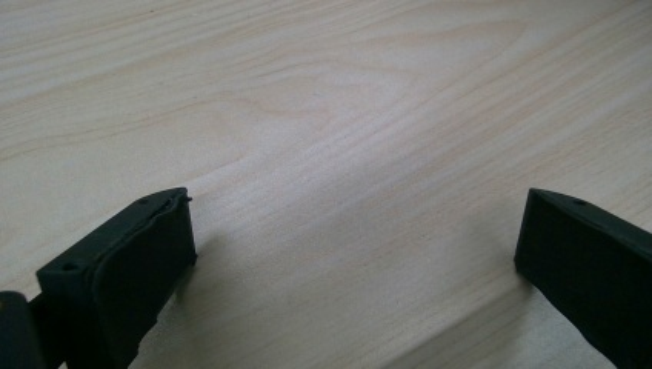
What's the camera depth reading for the point at x=355, y=89?

About 0.125 metres

I need to know if the table located at x=323, y=116 is closer than 0.05 metres to the camera. Write 1 for yes and 0 for no.

0

Need depth of the point at x=569, y=259 from the camera.

About 0.066 metres

Distance, the table located at x=323, y=116 to the point at x=600, y=177?

About 0.095 metres

Checking: how far is the point at x=222, y=136 from my camera right now?

About 0.115 metres

Distance from camera to the point at x=600, y=177: does it exceed 0.06 metres? Write 1 for yes and 0 for no.

1

I'd like to know which is nearer the camera: the point at x=34, y=28 or the point at x=162, y=120.

The point at x=162, y=120

